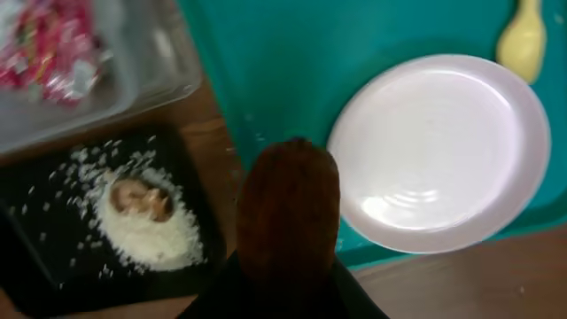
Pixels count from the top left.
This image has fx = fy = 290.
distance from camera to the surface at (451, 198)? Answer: 27.8 cm
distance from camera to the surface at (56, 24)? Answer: 22.8 cm
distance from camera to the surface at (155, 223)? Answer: 31.9 cm
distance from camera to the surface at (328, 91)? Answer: 26.2 cm
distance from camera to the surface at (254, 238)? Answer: 6.9 cm
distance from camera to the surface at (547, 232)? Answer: 28.7 cm
